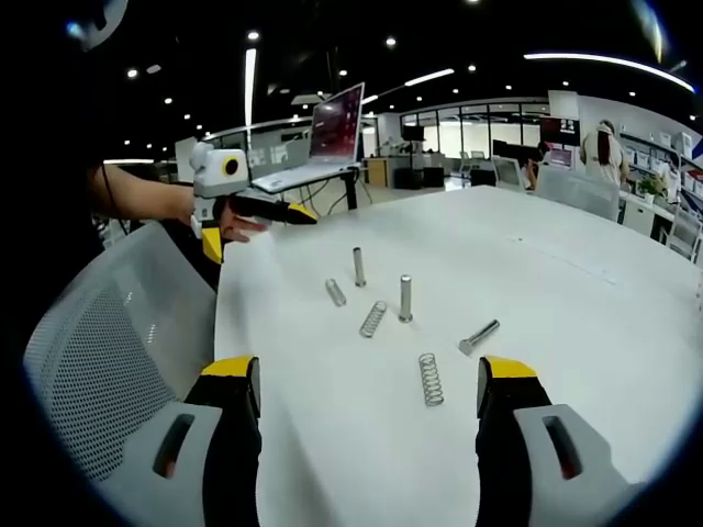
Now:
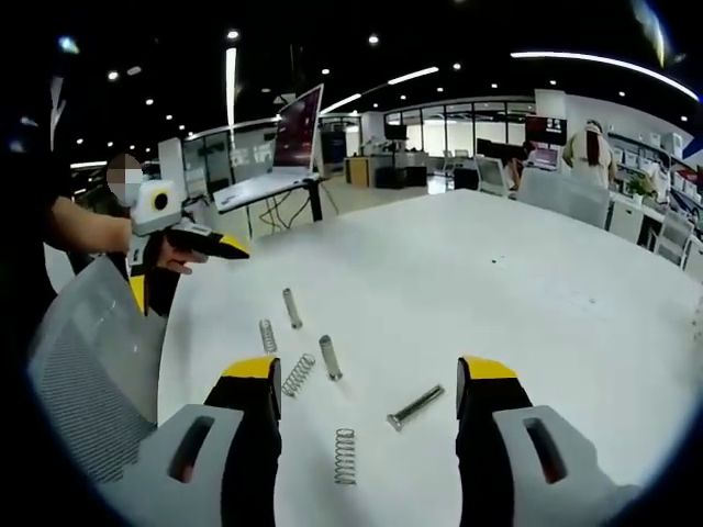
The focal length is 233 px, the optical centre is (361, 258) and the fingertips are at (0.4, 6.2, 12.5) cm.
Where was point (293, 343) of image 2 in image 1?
[360, 297]
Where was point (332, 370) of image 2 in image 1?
[404, 313]
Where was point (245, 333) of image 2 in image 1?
[310, 292]
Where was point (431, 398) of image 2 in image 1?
[491, 328]
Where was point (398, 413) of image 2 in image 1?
[469, 338]
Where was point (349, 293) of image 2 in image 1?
[401, 260]
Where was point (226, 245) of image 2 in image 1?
[295, 211]
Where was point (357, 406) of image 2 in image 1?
[429, 340]
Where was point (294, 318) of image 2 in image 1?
[359, 277]
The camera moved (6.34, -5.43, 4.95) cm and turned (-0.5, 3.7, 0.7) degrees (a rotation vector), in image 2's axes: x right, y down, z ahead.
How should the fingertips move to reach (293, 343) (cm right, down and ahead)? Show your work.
In image 1: (360, 297)
Lens distortion: too large to triangulate
Estimated depth: about 26.8 cm
Right of the camera: about -8.4 cm
Down from the camera: about 10.6 cm
From the fingertips = (right, down, depth) - fingertips = (-8.4, 10.6, 26.8) - (0.4, 6.2, 12.5) = (-8.8, 4.4, 14.3) cm
Between the fingers? no
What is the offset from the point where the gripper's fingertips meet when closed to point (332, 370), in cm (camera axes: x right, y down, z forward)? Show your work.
In image 1: (404, 313)
Lens distortion: too large to triangulate
Estimated depth: about 21.3 cm
Right of the camera: about -2.9 cm
Down from the camera: about 11.3 cm
From the fingertips = (right, down, depth) - fingertips = (-2.9, 11.3, 21.3) - (0.4, 6.2, 12.5) = (-3.3, 5.1, 8.8) cm
Between the fingers? no
